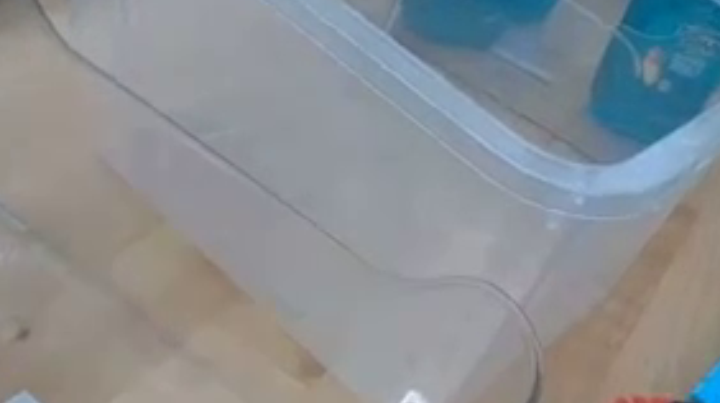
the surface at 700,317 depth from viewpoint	39.1 centimetres
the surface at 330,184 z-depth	27.5 centimetres
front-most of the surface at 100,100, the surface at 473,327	the surface at 473,327
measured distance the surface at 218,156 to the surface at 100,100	7.5 centimetres
